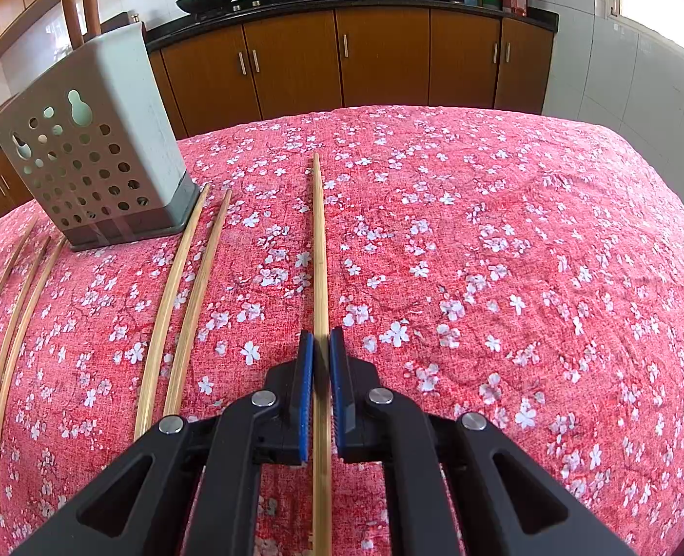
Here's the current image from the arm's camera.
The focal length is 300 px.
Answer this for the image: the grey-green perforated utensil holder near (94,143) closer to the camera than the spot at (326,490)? no
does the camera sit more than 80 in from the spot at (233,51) no
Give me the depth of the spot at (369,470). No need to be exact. Approximately 10 cm.
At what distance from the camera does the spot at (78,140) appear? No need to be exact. Somewhere near 11 cm.
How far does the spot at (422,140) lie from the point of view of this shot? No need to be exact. Looks like 24 cm.
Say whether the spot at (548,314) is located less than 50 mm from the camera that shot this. no
